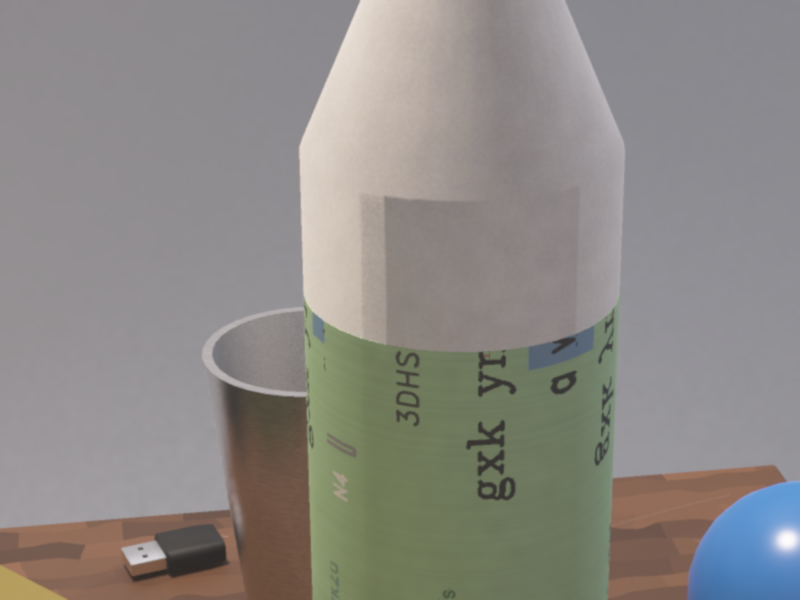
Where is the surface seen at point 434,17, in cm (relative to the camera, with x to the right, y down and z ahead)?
(0.7, -6.1, 41.6)

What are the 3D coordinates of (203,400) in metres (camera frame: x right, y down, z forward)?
(-0.225, 0.115, 2.204)

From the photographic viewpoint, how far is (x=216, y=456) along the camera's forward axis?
6.813 feet

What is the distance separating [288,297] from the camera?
2.480 metres

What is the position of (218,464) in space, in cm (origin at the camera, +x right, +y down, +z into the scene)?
(-19.5, 17.6, 206.0)

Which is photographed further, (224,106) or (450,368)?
(224,106)

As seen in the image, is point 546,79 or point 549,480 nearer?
point 546,79

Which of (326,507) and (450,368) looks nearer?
(450,368)

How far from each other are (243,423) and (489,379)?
152 mm

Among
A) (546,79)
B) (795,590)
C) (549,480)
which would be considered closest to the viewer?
(546,79)

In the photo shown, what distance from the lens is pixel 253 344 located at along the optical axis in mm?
608

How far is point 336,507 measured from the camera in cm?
46.2

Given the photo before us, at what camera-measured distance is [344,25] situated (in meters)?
3.721

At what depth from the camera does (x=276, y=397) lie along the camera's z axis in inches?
21.91

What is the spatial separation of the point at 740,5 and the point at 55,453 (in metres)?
2.179

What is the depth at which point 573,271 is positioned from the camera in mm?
431

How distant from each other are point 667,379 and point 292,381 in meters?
1.665

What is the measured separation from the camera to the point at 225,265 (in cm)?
258.4

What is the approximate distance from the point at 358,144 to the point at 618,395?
1.808m

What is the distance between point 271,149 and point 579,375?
8.573ft

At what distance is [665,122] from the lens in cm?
314.3

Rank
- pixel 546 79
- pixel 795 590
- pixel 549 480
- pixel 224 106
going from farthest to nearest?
pixel 224 106, pixel 795 590, pixel 549 480, pixel 546 79

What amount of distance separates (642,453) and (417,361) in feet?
5.480
